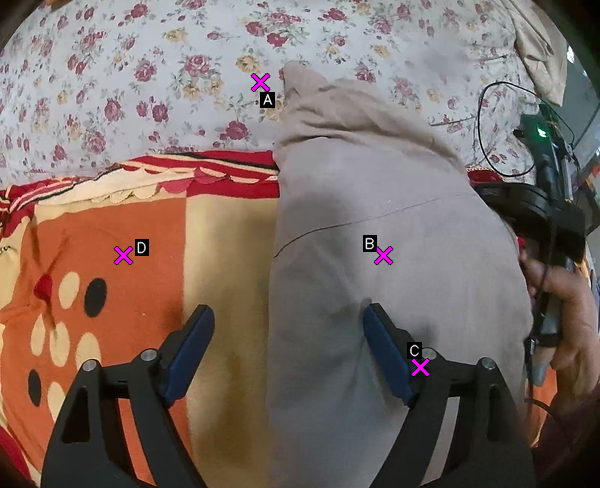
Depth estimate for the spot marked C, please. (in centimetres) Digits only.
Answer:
6.5
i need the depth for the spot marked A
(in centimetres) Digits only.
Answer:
20.2
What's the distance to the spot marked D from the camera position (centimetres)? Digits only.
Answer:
16.0
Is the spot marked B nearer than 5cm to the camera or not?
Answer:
no
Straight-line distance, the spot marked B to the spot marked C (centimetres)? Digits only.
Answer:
6.9
